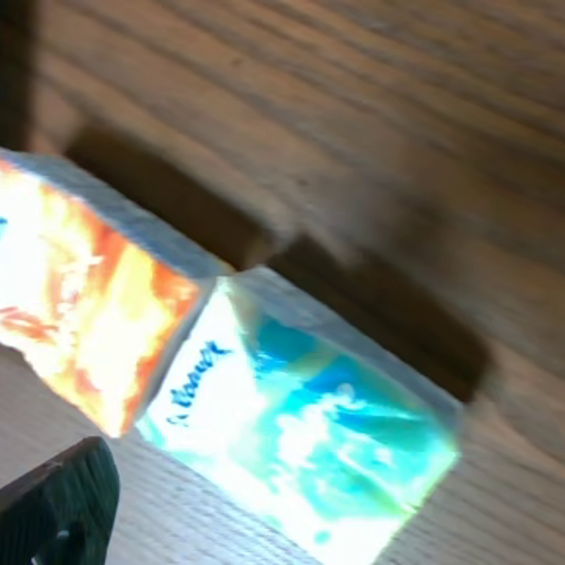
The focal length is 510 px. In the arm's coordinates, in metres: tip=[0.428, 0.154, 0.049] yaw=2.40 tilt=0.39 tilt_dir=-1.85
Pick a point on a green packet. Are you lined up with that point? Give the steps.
Green packet: pixel (291, 410)
Spot straight below the gripper: (379, 416)
Offset right in the image ≈ -0.021 m
Offset up in the image ≈ 0.000 m
Image right, in the arm's axes = (cos(yaw), sin(yaw)) = (cos(2.40), sin(2.40)) = (-0.737, 0.675)
Image up, in the arm's axes = (-sin(yaw), cos(yaw)) = (-0.675, -0.737)
Move = offset right × image right + offset up × image up = -0.021 × (-0.737, 0.675) + 0.000 × (-0.675, -0.737) = (0.015, -0.014) m
Target = tip + move = (0.428, 0.154) + (0.015, -0.014) = (0.443, 0.140) m
Distance to move = √(0.015² + (-0.014)²) = 0.021 m
Lined up (within 0.02 m)? 0.021 ≥ 0.02, so no
